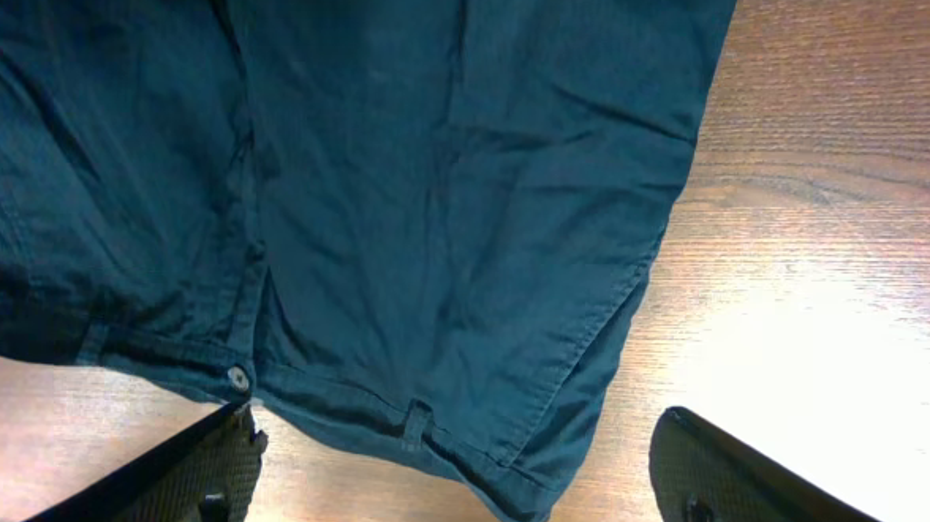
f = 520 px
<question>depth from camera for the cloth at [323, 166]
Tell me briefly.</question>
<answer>Close to 28.7 cm.</answer>
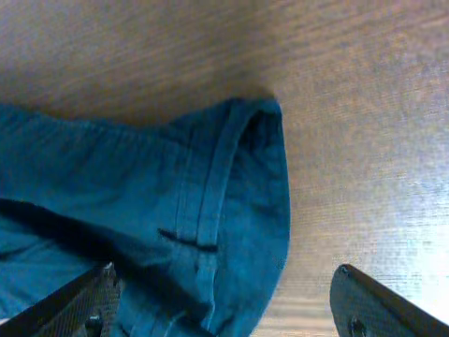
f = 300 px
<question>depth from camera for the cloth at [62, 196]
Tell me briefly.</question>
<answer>Close to 20.3 cm.</answer>
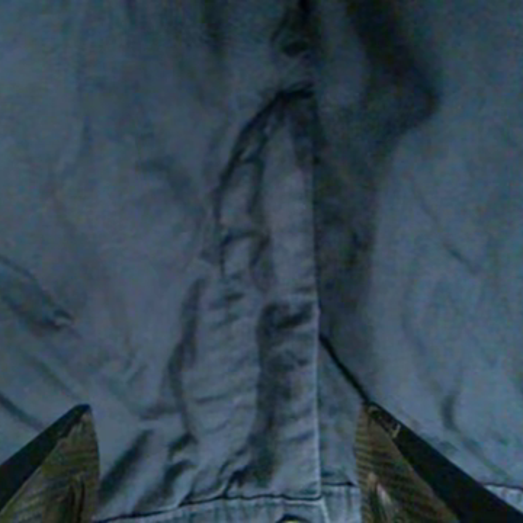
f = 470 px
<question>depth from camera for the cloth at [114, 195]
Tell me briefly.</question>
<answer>Close to 18.4 cm.</answer>
